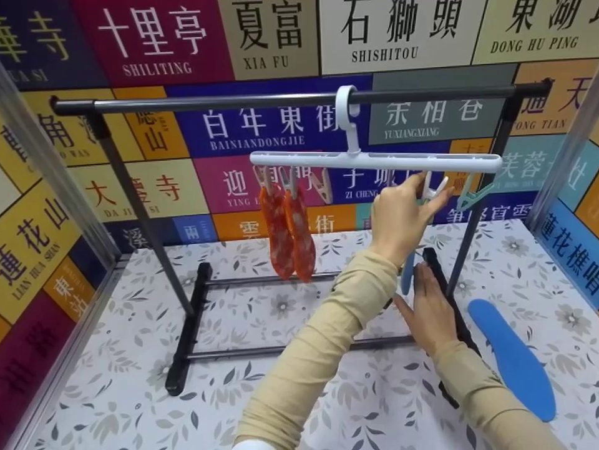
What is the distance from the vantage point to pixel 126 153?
0.799 meters

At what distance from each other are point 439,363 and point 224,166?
0.635m

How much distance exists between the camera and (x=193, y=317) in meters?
0.741

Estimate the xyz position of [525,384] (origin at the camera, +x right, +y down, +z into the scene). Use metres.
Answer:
(0.421, 0.297, 0.572)

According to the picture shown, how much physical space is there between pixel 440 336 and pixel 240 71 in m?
0.606

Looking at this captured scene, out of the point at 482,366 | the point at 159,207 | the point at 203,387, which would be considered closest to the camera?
the point at 482,366

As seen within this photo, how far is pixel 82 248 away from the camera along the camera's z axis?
0.915 m

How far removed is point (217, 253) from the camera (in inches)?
36.71

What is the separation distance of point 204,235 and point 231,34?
1.759 feet

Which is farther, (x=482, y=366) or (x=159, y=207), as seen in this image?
(x=159, y=207)

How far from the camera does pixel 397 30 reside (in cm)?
61.0

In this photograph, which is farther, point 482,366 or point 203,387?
point 203,387

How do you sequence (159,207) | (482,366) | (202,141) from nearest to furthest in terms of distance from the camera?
(482,366), (202,141), (159,207)

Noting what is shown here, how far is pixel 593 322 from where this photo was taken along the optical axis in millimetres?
657

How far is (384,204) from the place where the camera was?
0.413m

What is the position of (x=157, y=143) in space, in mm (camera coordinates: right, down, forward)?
(-323, -186, 787)

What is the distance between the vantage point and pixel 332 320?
37.9 centimetres

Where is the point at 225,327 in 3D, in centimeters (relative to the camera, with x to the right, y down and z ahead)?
(-16.3, 22.7, 74.5)

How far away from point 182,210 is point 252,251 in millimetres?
218

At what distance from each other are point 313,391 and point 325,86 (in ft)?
1.846

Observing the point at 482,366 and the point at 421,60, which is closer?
the point at 482,366

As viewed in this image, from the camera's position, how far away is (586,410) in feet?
1.746

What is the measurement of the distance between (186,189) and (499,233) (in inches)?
33.95
